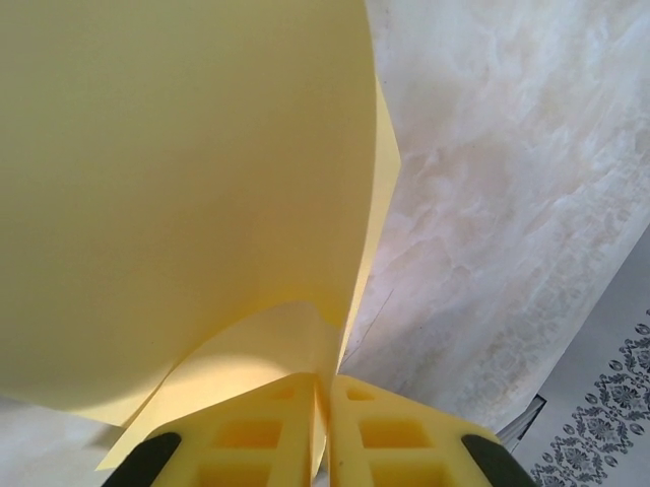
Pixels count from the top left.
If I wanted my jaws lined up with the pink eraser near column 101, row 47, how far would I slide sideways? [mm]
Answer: No pink eraser in this image
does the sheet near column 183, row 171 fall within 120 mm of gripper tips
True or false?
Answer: True
